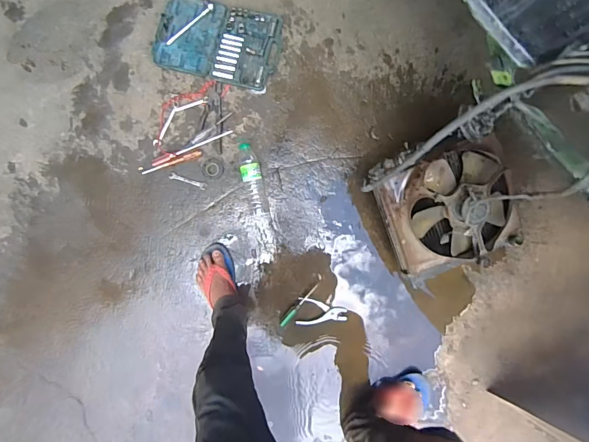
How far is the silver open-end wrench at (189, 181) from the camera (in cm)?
123.4
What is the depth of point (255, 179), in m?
1.159
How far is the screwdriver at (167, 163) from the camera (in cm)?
118.5
